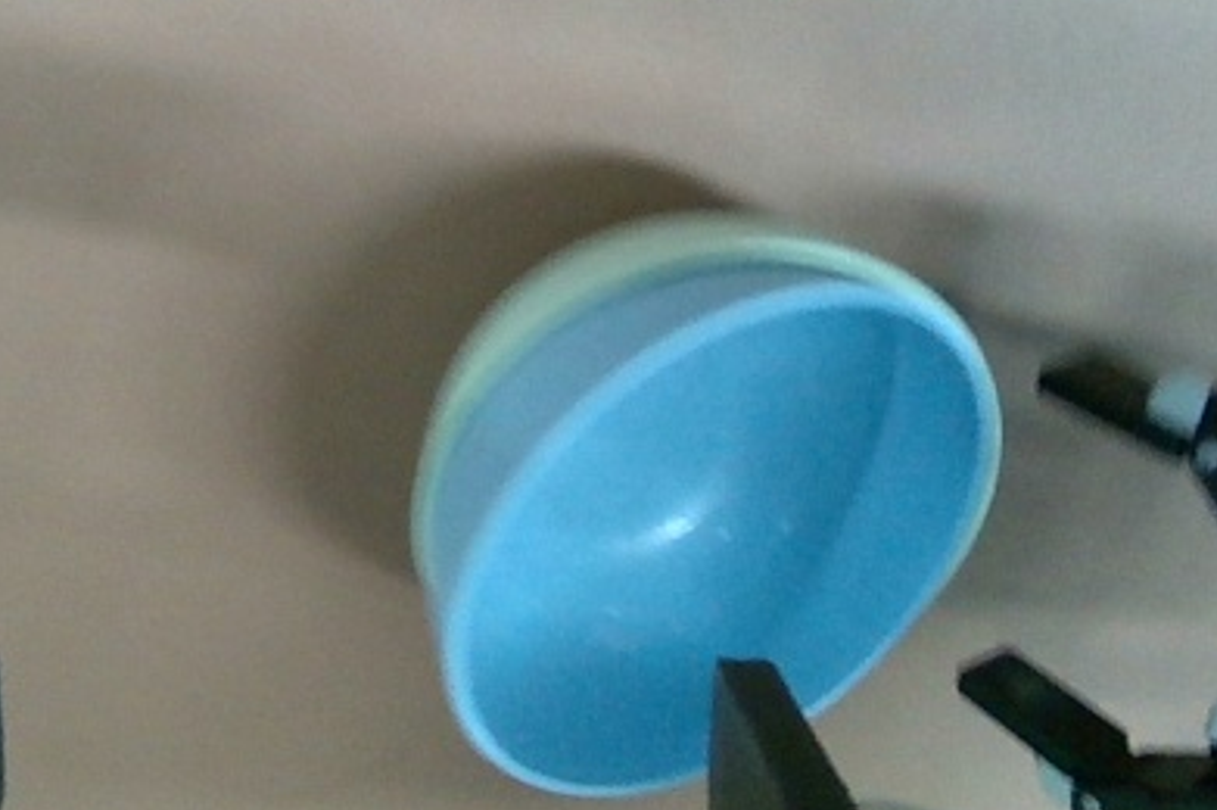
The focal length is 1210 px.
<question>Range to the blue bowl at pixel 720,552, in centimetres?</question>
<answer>31.7 centimetres</answer>
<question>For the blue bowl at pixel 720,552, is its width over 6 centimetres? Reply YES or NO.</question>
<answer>YES</answer>
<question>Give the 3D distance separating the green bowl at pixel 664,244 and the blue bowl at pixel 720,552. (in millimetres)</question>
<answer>105 millimetres</answer>
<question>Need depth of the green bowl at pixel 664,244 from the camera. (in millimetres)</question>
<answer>255 millimetres</answer>
